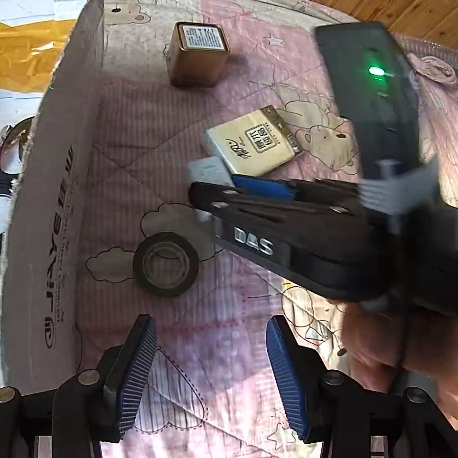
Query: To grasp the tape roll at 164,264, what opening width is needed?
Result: 1.9 inches
